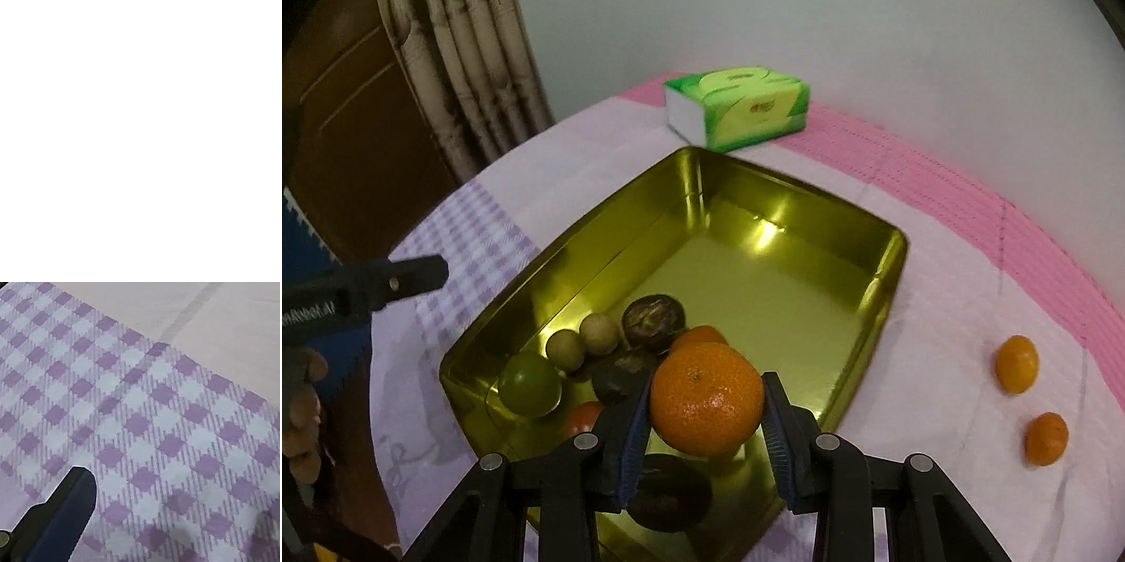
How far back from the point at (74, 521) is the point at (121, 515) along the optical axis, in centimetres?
8.8 centimetres
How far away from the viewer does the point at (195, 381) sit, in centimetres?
21.6 centimetres
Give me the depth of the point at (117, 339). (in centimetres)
23.7 centimetres
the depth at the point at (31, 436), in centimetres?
21.4 centimetres
